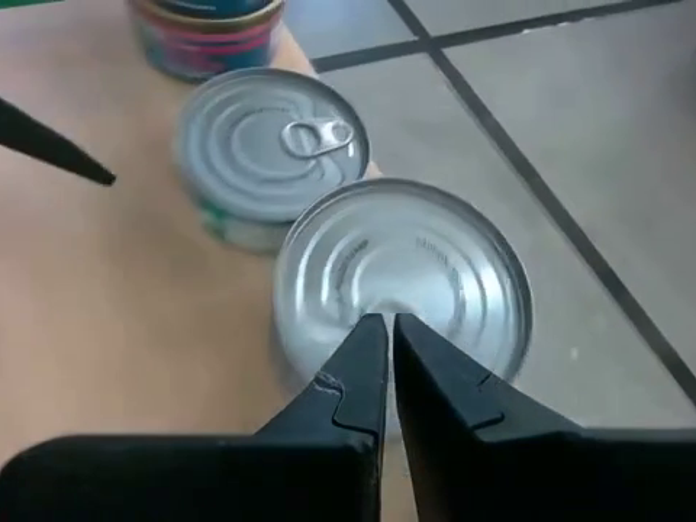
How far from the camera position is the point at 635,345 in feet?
4.662

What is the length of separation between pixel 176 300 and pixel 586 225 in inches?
65.32

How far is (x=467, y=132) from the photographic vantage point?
5.541 ft

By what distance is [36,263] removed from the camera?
0.656 feet

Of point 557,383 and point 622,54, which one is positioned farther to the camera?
point 622,54

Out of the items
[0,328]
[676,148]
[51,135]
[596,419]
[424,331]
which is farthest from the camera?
[676,148]

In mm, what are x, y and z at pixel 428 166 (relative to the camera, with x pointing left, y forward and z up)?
(-273, 1585, 320)

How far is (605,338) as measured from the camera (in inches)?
55.76

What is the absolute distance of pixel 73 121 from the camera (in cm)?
23.5

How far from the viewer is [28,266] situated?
19.9 cm

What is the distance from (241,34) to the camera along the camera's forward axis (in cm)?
22.1

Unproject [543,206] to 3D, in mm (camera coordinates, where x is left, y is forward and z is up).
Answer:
(-671, 1601, 186)

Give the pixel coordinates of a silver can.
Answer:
(400,283)

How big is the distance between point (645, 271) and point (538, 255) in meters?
0.390

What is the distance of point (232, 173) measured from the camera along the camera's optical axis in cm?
19.6

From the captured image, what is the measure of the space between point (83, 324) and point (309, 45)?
1.764 meters

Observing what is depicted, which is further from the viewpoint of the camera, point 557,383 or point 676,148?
point 676,148

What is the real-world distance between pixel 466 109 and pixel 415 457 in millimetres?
1818
